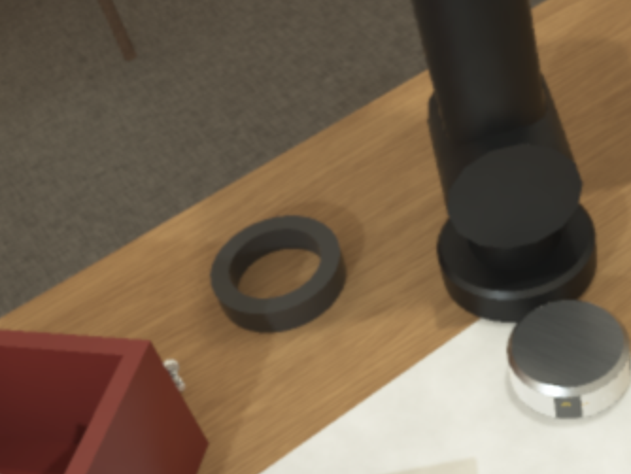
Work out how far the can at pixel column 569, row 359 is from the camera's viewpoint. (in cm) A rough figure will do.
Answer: 71
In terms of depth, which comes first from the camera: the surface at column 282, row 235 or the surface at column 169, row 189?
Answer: surface at column 282, row 235
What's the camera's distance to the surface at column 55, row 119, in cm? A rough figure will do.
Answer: 233
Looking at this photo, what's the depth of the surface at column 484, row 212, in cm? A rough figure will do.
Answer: 72
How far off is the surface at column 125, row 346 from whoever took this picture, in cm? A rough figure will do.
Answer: 70
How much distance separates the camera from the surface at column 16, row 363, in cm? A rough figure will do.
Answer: 75
